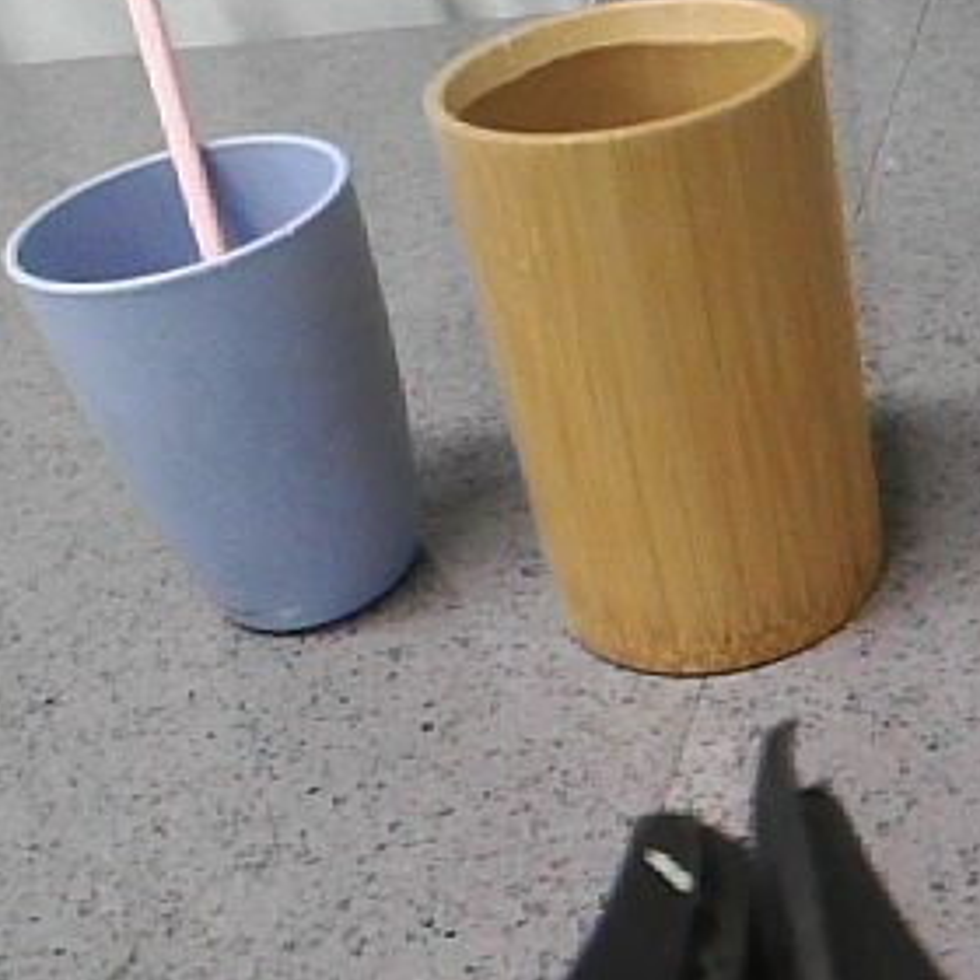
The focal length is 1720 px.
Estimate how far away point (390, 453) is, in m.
0.419
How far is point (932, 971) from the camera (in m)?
0.090
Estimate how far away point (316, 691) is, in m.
0.408
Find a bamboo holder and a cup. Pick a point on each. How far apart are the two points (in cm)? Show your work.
Bamboo holder: at (638, 159), depth: about 31.9 cm
Cup: at (236, 376), depth: about 37.7 cm
Offset in the image plane: about 9.8 cm
Depth offset = 37.7 - 31.9 = 5.8 cm
Total distance = sqrt(offset in the image plane^2 + depth offset^2) = sqrt(9.8^2 + 5.8^2) = 11.4 cm
